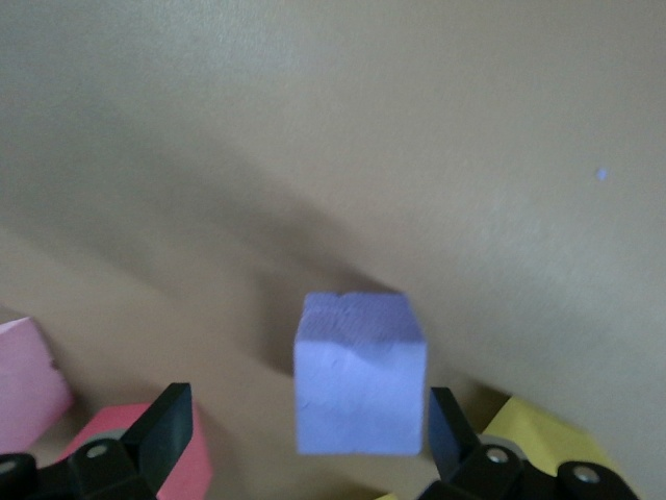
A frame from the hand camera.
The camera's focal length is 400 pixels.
Prompt: If a sheet were pulled sideways across the picture so it covered the purple block at (359,349) before the pink block at (35,396), which side would it come from, right or left?
Response: right

Prompt: Dragging a cursor across the photo from the left edge to the right edge, which would it pass first, the pink block at (35,396) or the purple block at (359,349)?
Response: the pink block

